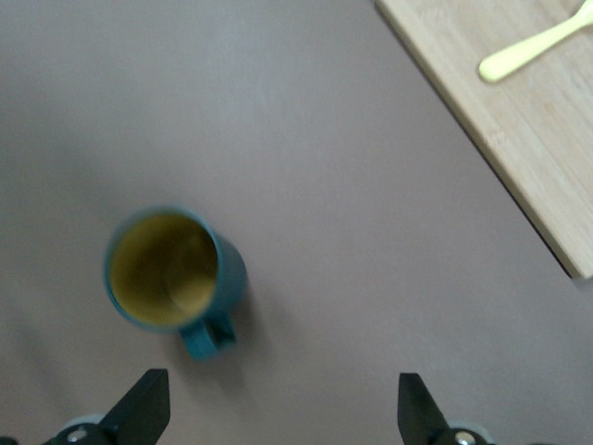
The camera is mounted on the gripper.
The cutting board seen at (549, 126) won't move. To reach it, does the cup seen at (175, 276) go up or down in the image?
Up.
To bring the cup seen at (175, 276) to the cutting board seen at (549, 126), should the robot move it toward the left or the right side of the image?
Right.
